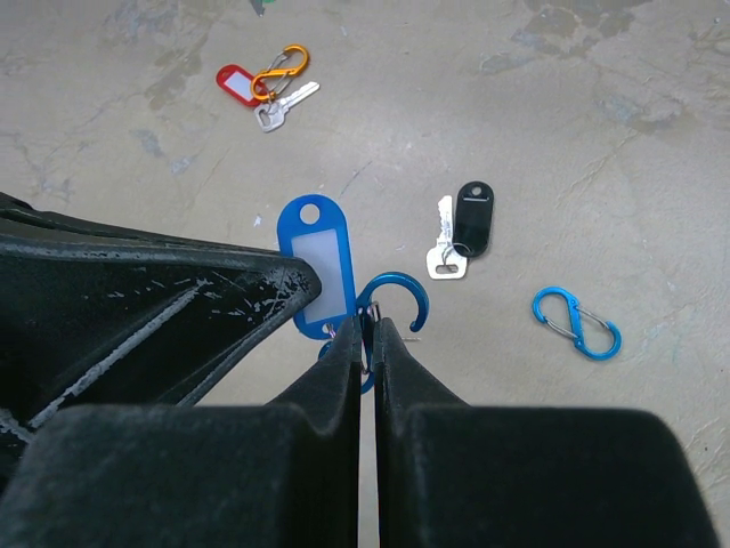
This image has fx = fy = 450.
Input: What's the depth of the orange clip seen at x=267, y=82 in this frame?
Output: Estimated at 33.5 cm.
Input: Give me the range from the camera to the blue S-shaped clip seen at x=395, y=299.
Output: Looks like 28.7 cm.
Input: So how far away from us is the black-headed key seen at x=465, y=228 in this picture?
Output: 27.6 cm or so.
